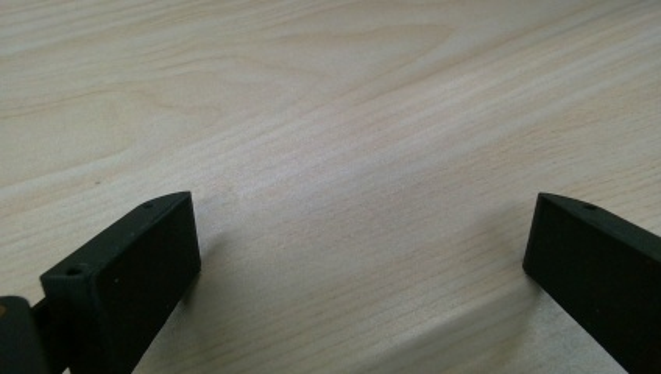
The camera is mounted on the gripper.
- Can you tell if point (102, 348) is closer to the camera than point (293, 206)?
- Yes
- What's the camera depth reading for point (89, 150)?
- 15.1 cm
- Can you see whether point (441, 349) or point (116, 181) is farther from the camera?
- Point (116, 181)
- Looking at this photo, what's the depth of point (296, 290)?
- 12.5 cm
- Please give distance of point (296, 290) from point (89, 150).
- 11.3 cm
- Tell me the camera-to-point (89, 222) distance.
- 13.6 cm
